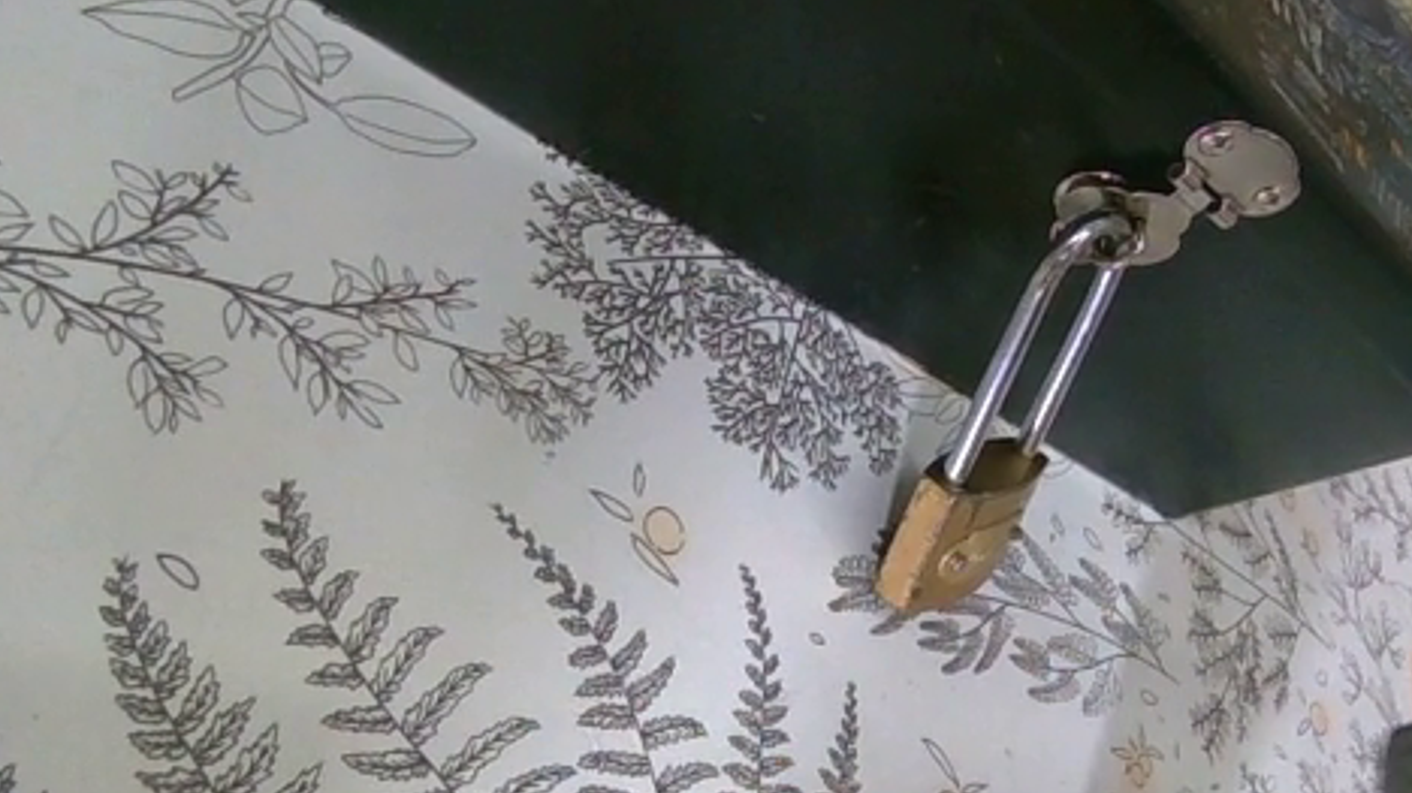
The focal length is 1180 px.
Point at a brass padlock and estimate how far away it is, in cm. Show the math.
Location: (969, 499)
Edge pixels: (917, 610), (1122, 187)
Size in pixels = sqrt((1122 - 917)^2 + (610 - 187)^2) = 470 px
True size: about 7.6 cm
Depth = focal length * true size / size in pixels = 1180 * 7.6 / 470 = 19.1 cm
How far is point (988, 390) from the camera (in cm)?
18.1
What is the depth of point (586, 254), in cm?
18.1
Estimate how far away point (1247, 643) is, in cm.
29.9
